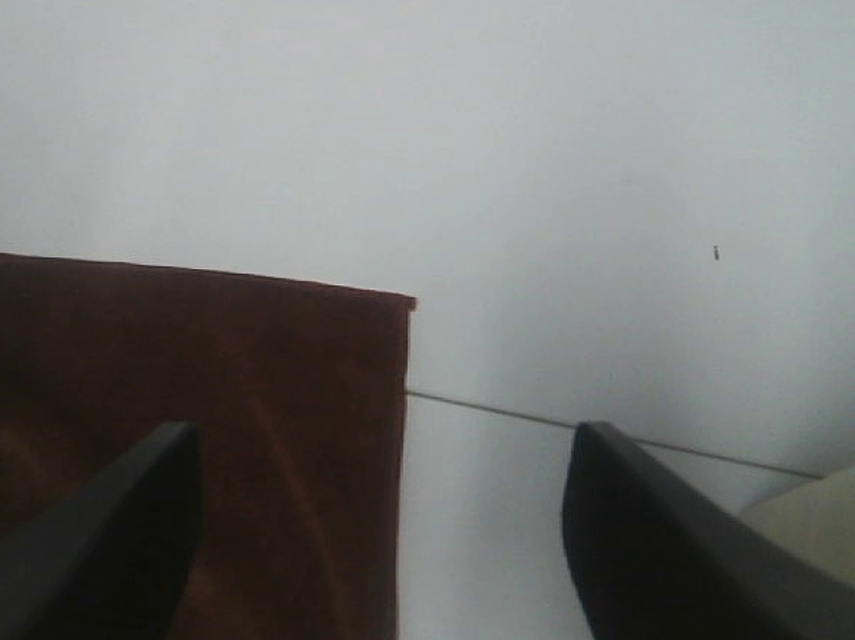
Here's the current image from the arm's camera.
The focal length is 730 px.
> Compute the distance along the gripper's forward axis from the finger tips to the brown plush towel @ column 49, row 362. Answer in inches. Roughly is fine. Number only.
6
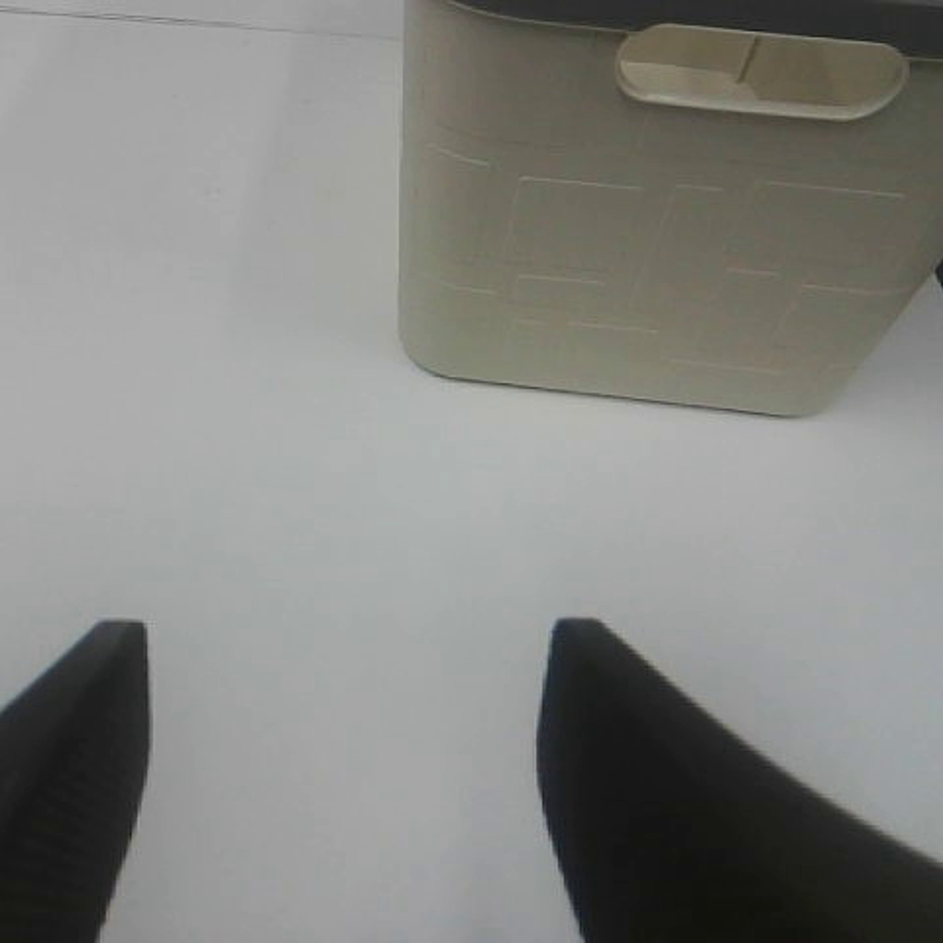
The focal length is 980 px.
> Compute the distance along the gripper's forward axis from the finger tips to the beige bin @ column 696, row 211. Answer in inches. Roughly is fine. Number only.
11
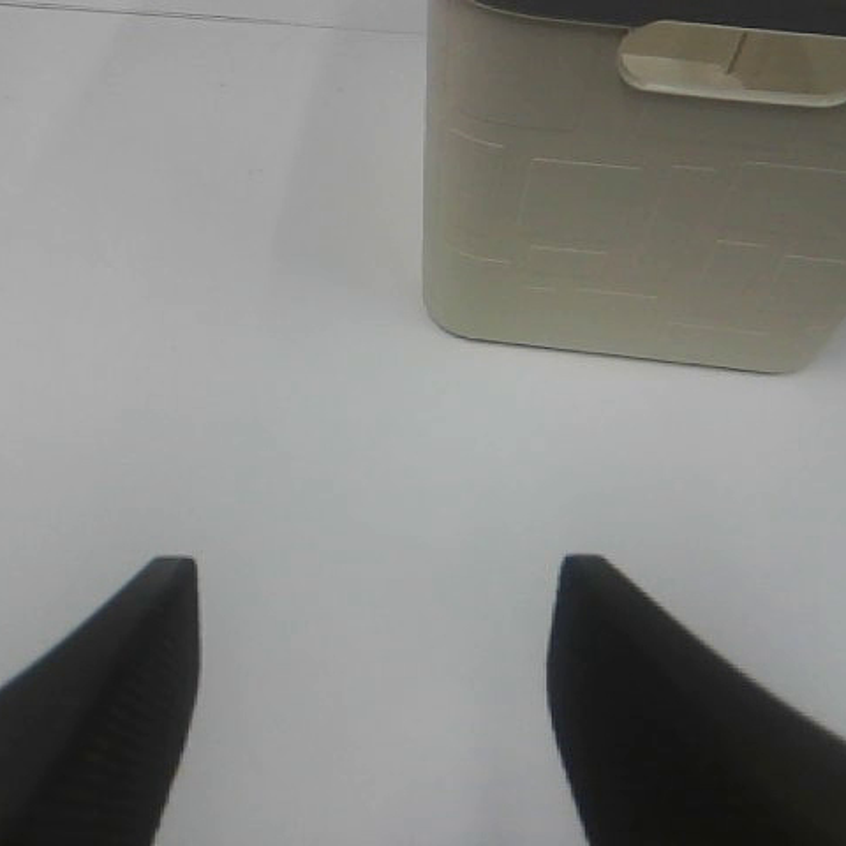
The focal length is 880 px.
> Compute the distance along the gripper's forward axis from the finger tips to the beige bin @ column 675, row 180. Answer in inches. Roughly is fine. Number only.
11
